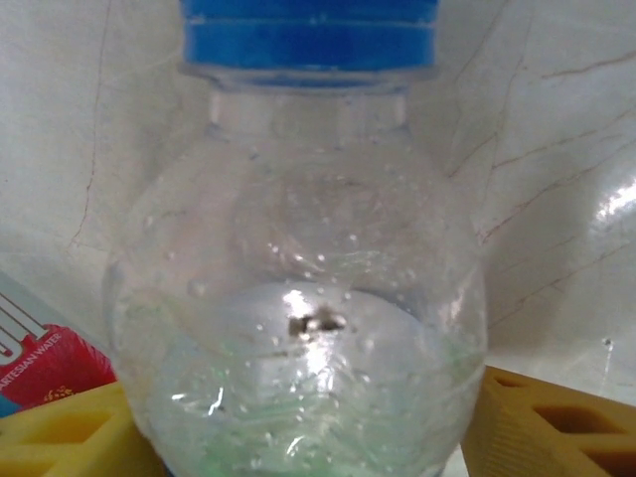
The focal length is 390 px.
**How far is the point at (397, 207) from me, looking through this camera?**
about 0.072 metres

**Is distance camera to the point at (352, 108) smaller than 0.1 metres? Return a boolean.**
true

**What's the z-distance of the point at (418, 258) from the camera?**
about 0.071 metres

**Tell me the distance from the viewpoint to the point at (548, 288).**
about 0.084 metres

